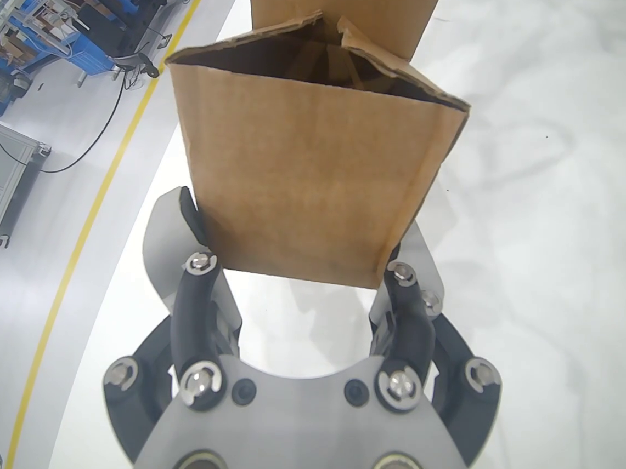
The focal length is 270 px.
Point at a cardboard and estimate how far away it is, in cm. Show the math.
Pixel: (310, 173)
Endpoints: (192, 183), (463, 124)
Size in pixels = sqrt((463 - 192)^2 + (183 - 124)^2) = 277 px
Real size: about 8.9 cm
Distance from the camera = focal length * real size / size in pixels = 270 * 8.9 / 277 = 8.7 cm
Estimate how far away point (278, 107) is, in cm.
7.7
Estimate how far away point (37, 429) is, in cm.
119.5
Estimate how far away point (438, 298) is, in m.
0.09
